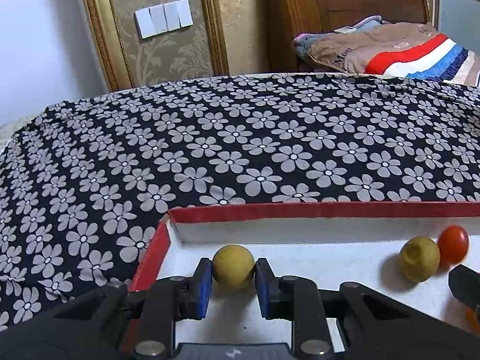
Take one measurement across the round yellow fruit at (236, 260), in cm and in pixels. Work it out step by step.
Real span ≈ 2.3 cm
Edges: (224, 285), (243, 246)
Span in pixels = √((243 − 224)² + (285 − 246)²) = 43 px
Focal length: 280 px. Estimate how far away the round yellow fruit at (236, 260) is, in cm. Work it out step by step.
Depth = focal length × real span / span in pixels = 280 × 2.3 / 43 = 15.0 cm
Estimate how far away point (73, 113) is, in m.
0.443
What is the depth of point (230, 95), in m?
0.392
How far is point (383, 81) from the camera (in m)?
0.379
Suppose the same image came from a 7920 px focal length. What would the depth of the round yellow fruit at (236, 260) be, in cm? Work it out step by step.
Depth = focal length × real span / span in pixels = 7920 × 2.3 / 43 = 423.6 cm
